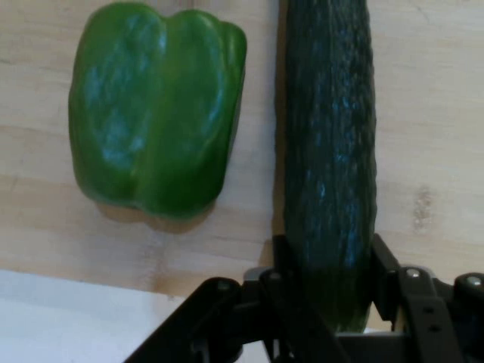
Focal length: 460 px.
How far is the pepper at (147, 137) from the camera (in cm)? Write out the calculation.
Physical span ~ 7.0 cm
Edges: (136, 207), (168, 17)
Span in the image = sqrt((168 - 136)**2 + (207 - 17)**2) = 193 px
Depth = focal length * physical span / span in the image = 460 * 7.0 / 193 = 16.7 cm
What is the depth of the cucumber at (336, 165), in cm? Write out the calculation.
Physical span ~ 3.2 cm
Edges: (285, 165), (375, 165)
Span in the image = 375 - 285 = 90 px
Depth = focal length * physical span / span in the image = 460 * 3.2 / 90 = 16.4 cm
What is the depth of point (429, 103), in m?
0.217
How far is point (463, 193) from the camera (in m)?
0.211
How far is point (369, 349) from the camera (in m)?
0.105
